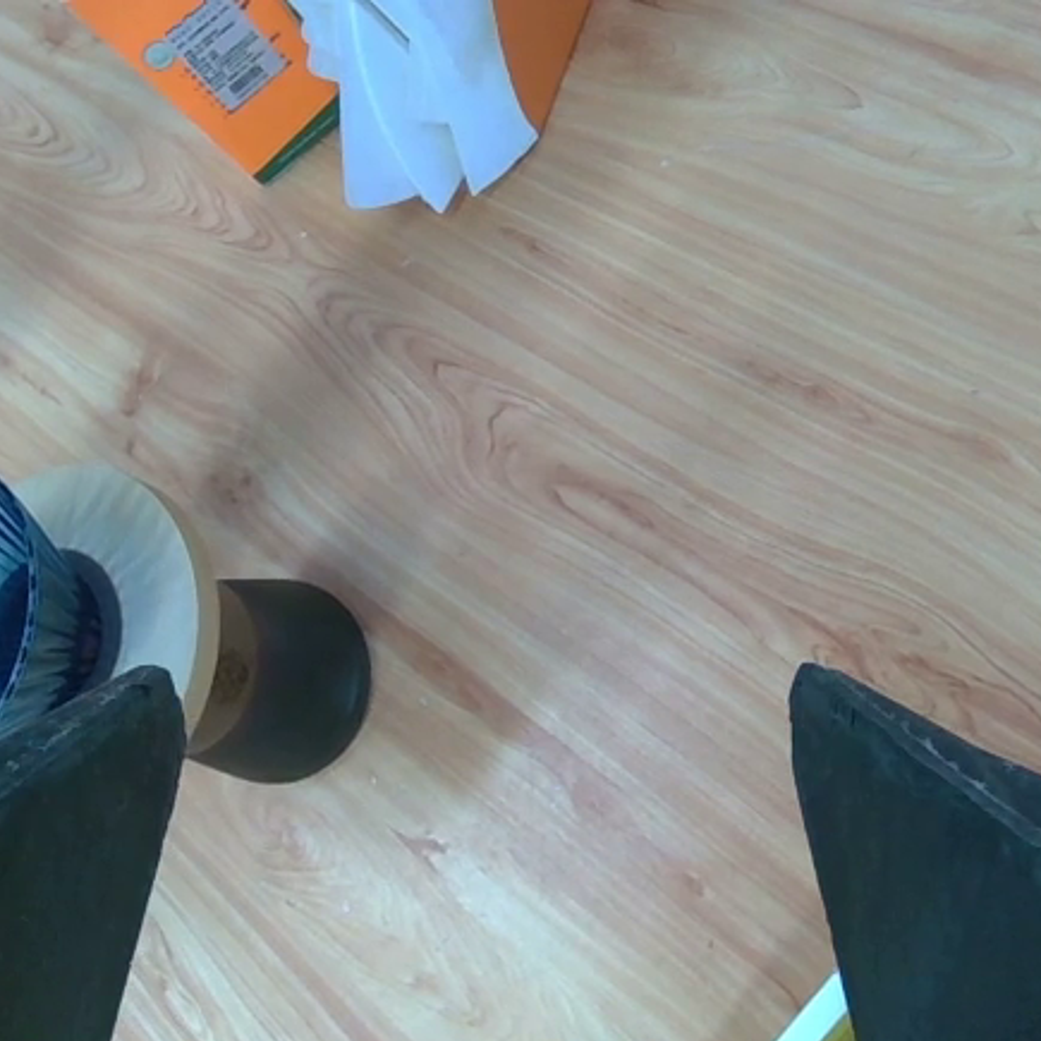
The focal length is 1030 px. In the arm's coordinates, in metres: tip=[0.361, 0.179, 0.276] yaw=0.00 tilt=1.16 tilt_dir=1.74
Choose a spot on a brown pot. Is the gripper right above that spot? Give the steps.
Brown pot: at (285, 683)
Where the gripper would land: (725, 779)
Error right in the image ≈ -0.160 m
Error up in the image ≈ 0.037 m
Image right, in the arm's axes = (cos(yaw), sin(yaw)) = (cos(0.00), sin(0.00)) = (1.000, 0.000)
Image up, in the arm's axes = (-sin(yaw), cos(yaw)) = (0.000, 1.000)
Move = error right × image right + error up × image up = -0.160 × (1.000, 0.000) + 0.037 × (0.000, 1.000) = (-0.160, 0.037) m
New position = tip + move = (0.361, 0.179) + (-0.160, 0.037) = (0.201, 0.216) m
Length of the move = √((-0.160)² + 0.037²) = 0.164 m
Lined up (within 0.02 m)? 0.164 ≥ 0.02, so no
